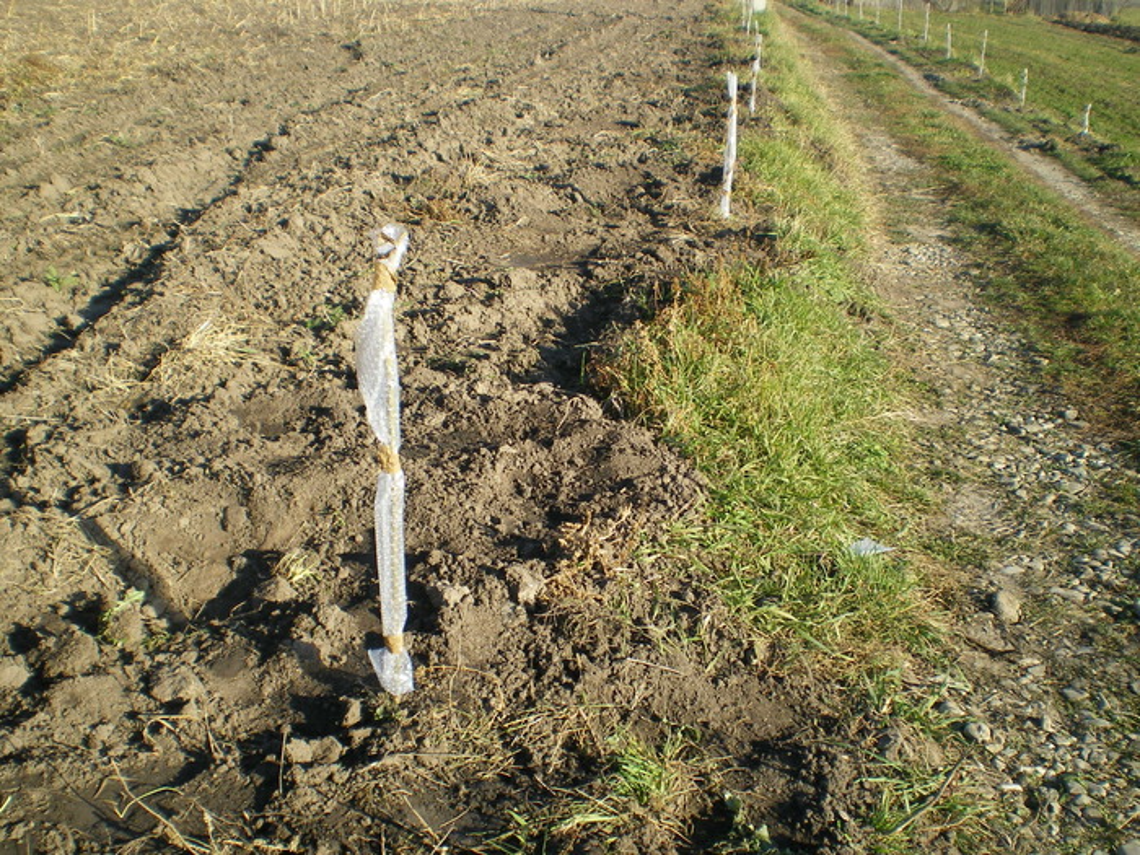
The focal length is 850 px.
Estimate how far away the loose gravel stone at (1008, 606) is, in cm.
393.6
